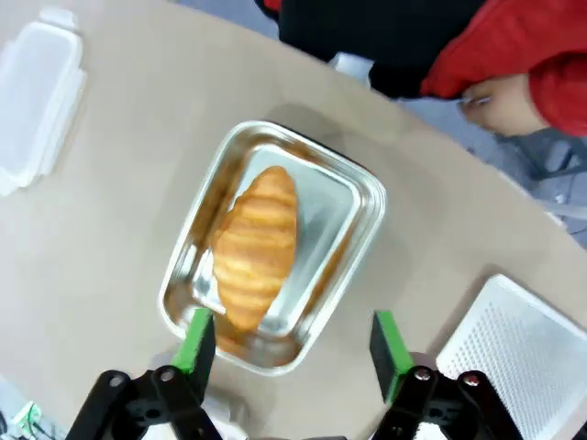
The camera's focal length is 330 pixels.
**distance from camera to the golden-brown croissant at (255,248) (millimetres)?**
Depth: 251 millimetres.

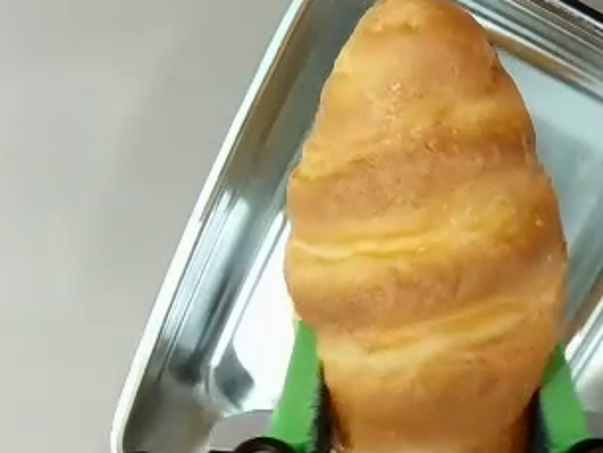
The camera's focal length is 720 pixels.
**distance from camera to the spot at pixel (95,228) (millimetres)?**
Depth: 251 millimetres.

